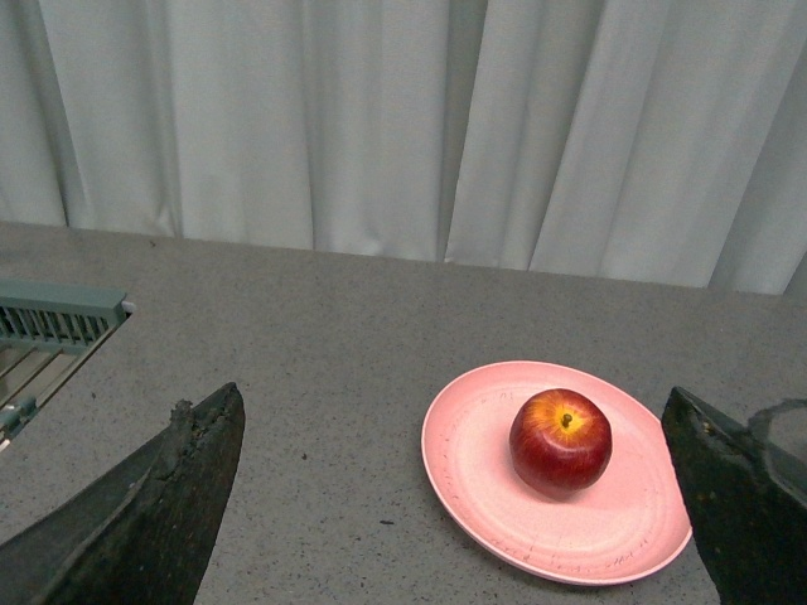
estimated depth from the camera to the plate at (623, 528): 15 inches
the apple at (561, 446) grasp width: 3 inches
